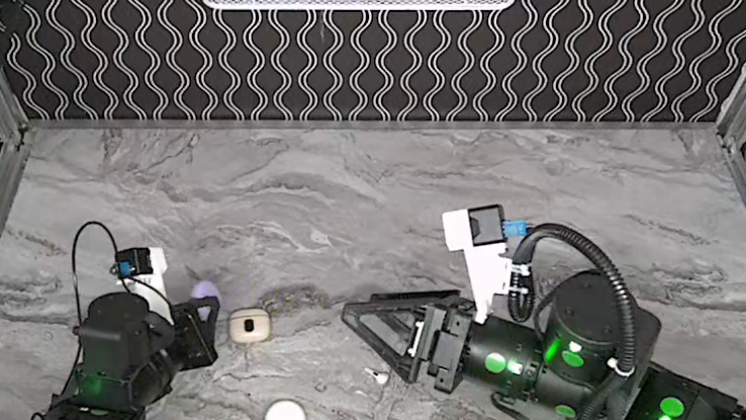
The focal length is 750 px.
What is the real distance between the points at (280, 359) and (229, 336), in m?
0.07
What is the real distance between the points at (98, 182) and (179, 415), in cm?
41.2
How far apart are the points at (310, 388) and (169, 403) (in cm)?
17.7
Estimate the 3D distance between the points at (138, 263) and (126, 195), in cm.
37.3
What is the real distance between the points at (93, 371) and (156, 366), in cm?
8.0
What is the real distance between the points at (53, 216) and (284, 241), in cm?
35.3
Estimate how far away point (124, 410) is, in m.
0.71
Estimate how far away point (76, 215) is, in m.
1.13
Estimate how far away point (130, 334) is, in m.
0.70
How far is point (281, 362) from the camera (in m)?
0.97
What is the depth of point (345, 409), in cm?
93.1
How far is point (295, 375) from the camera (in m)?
0.96
